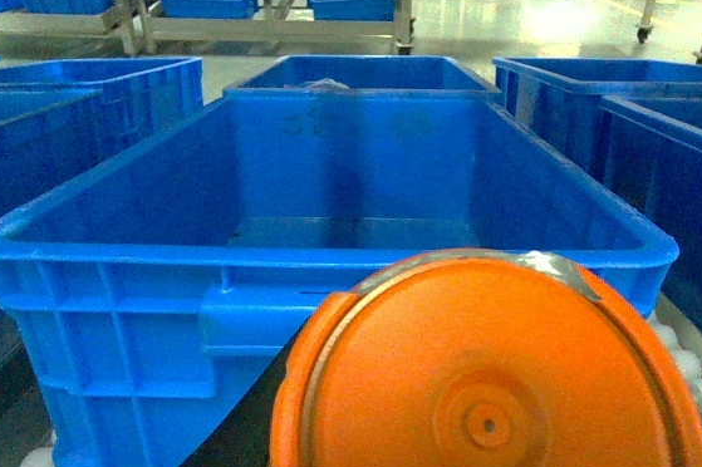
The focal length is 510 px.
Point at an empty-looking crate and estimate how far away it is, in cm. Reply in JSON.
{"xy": [161, 275], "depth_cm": 21.8}
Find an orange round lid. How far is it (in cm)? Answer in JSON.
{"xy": [474, 375], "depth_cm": 6.5}
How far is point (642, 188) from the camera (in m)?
0.54
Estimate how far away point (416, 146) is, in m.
0.61
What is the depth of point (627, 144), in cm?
57.5
